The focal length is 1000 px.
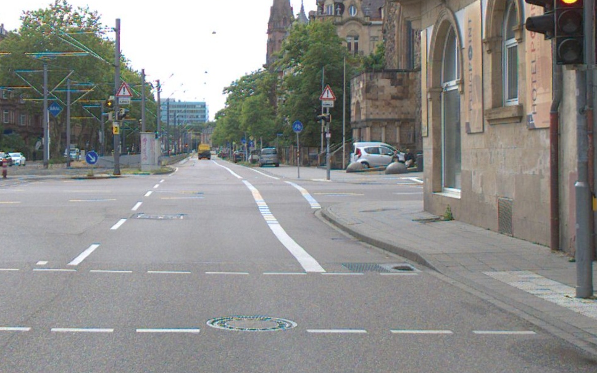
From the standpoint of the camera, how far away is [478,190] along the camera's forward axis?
59.1 feet

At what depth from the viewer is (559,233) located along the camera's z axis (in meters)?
13.8

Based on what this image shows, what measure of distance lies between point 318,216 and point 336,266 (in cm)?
1057

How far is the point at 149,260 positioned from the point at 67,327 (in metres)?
5.23

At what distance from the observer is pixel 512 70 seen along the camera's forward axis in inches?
668

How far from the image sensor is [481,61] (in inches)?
691

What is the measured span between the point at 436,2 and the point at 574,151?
7.99 meters

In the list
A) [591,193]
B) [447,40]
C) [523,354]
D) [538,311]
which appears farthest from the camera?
[447,40]

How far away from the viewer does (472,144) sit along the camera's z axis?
1839cm

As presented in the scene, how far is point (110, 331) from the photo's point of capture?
8.00 meters

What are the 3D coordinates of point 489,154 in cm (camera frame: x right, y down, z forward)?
(326, -53, 1734)

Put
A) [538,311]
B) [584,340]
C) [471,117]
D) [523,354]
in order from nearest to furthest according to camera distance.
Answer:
1. [523,354]
2. [584,340]
3. [538,311]
4. [471,117]

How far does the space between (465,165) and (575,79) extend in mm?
5641

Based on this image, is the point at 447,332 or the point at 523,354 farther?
the point at 447,332

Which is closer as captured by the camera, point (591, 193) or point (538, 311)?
point (538, 311)

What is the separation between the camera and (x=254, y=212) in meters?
24.0

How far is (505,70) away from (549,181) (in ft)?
10.2

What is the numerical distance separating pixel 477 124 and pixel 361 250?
12.9 ft

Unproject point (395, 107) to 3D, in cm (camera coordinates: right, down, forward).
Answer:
(701, -546, 7279)

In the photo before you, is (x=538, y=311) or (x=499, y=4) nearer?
(x=538, y=311)

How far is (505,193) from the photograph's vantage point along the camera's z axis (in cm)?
1642

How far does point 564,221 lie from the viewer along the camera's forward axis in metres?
13.9

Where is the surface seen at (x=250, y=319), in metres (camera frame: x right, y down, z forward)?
(-0.42, 1.11, 8.84)
